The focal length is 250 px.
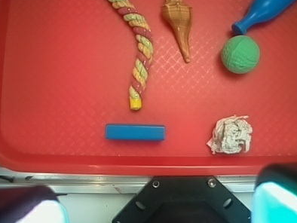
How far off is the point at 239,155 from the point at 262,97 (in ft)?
0.241

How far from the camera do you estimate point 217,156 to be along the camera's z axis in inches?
11.28

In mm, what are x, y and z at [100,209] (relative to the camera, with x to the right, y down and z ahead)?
(-56, 112, 291)

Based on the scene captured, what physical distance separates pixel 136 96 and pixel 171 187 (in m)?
0.107

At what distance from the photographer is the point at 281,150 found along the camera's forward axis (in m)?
0.287

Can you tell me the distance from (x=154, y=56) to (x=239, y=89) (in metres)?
0.109

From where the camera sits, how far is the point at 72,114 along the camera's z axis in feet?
0.963

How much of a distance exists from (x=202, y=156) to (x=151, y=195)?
0.239 feet

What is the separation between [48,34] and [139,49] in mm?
112

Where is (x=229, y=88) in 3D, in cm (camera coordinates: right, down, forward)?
(9.6, -2.7, 28.9)

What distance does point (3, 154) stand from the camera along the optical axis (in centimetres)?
28.5

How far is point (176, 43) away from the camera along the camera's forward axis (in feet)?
0.958

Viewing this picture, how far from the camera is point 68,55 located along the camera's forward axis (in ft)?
0.973

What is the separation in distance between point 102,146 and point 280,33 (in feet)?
0.835

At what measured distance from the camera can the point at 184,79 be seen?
29.1 cm

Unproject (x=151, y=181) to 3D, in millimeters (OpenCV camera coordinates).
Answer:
(3, 77, 277)

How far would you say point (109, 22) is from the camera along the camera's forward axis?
296 millimetres

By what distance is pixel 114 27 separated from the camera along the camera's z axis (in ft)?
0.970
